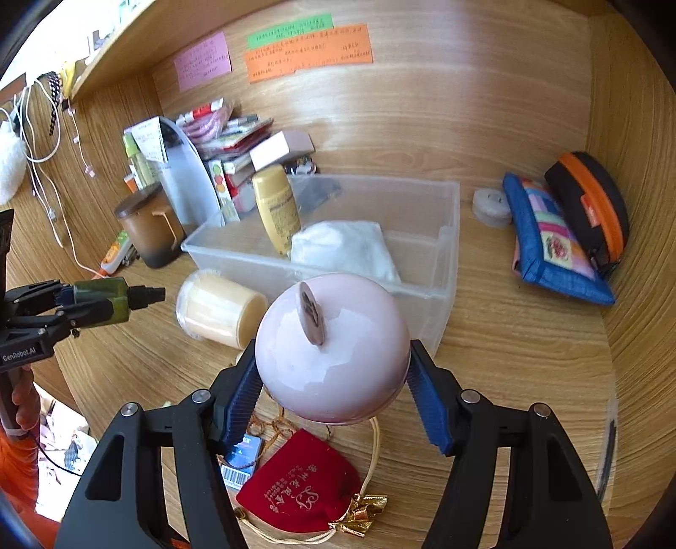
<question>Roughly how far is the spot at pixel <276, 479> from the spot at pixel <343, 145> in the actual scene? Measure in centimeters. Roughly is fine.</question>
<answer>41 centimetres</answer>
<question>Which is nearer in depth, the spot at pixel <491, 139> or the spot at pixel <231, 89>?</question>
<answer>the spot at pixel <491, 139></answer>
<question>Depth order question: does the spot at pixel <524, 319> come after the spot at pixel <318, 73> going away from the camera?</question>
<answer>no</answer>
